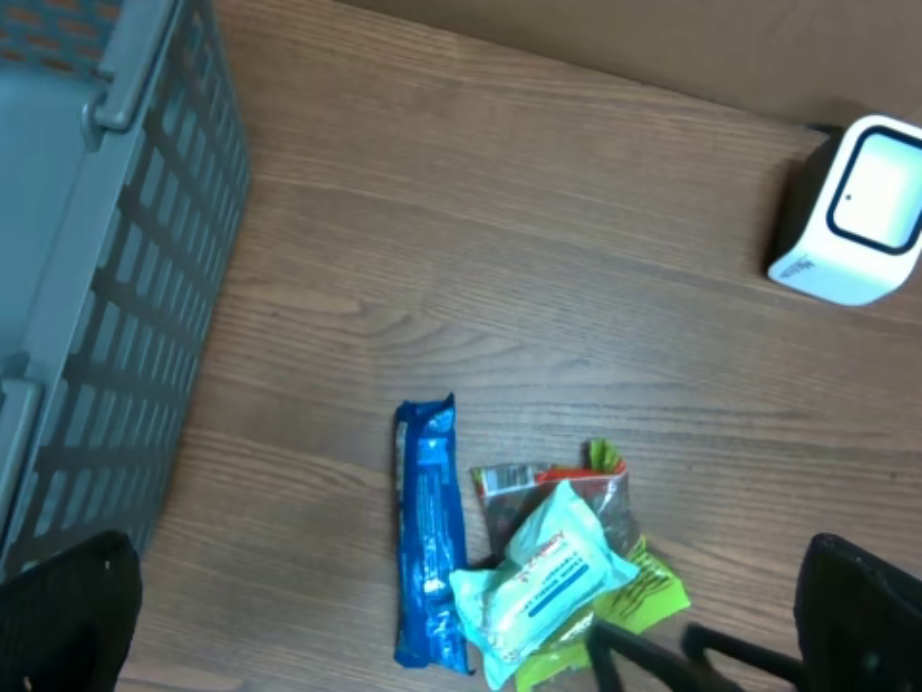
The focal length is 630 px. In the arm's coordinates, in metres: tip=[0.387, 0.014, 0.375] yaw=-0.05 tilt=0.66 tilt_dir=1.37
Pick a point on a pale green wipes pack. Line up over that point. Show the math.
Pale green wipes pack: pixel (561, 568)
Where the gripper would land: (398, 492)
Error right in the picture ~ 0.105 m
Error up in the picture ~ -0.045 m
Picture right, in the arm's axes = (cos(yaw), sin(yaw)) = (cos(-0.05), sin(-0.05)) = (0.999, -0.050)
Picture up, in the arm's axes = (-sin(yaw), cos(yaw)) = (0.050, 0.999)
Move = error right * picture right + error up * picture up = 0.105 * (0.999, -0.050) + (-0.045) * (0.050, 0.999) = (0.103, -0.050) m
New position = tip + move = (0.387, 0.014) + (0.103, -0.050) = (0.490, -0.036) m
Length of the move = sqrt(0.103**2 + (-0.050)**2) = 0.114 m
Already lined up (within 0.02 m)? 0.114 >= 0.02, so no
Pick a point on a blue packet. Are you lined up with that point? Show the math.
Blue packet: pixel (429, 518)
Where the gripper would land: (398, 492)
Error right in the picture ~ 0.022 m
Error up in the picture ~ -0.017 m
Picture right, in the arm's axes = (cos(yaw), sin(yaw)) = (cos(-0.05), sin(-0.05)) = (0.999, -0.050)
Picture up, in the arm's axes = (-sin(yaw), cos(yaw)) = (0.050, 0.999)
Move = error right * picture right + error up * picture up = 0.022 * (0.999, -0.050) + (-0.017) * (0.050, 0.999) = (0.021, -0.018) m
New position = tip + move = (0.387, 0.014) + (0.021, -0.018) = (0.408, -0.004) m
Length of the move = sqrt(0.021**2 + (-0.018)**2) = 0.028 m
Lined up (within 0.02 m)? 0.028 >= 0.02, so no
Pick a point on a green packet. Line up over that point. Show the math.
Green packet: pixel (652, 598)
Where the gripper would land: (398, 492)
Error right in the picture ~ 0.190 m
Error up in the picture ~ -0.076 m
Picture right, in the arm's axes = (cos(yaw), sin(yaw)) = (cos(-0.05), sin(-0.05)) = (0.999, -0.050)
Picture up, in the arm's axes = (-sin(yaw), cos(yaw)) = (0.050, 0.999)
Move = error right * picture right + error up * picture up = 0.190 * (0.999, -0.050) + (-0.076) * (0.050, 0.999) = (0.186, -0.085) m
New position = tip + move = (0.387, 0.014) + (0.186, -0.085) = (0.573, -0.071) m
Length of the move = sqrt(0.186**2 + (-0.085)**2) = 0.205 m
Already lined up (within 0.02 m)? 0.205 >= 0.02, so no
